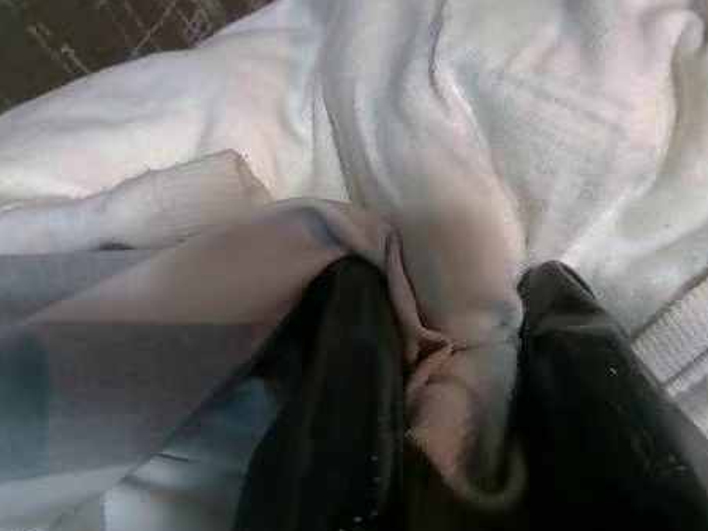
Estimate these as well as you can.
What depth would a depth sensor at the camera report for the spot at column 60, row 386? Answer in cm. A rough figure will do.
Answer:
8 cm
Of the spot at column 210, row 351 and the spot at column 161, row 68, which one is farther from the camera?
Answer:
the spot at column 161, row 68
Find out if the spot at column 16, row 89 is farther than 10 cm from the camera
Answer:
yes
